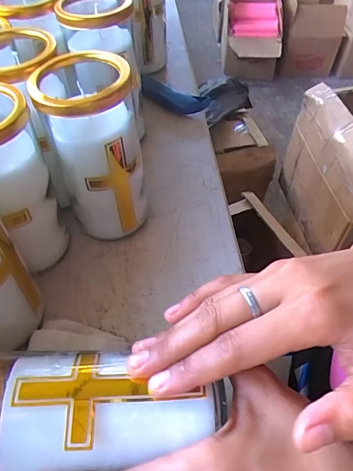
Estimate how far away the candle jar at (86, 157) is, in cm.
29.2
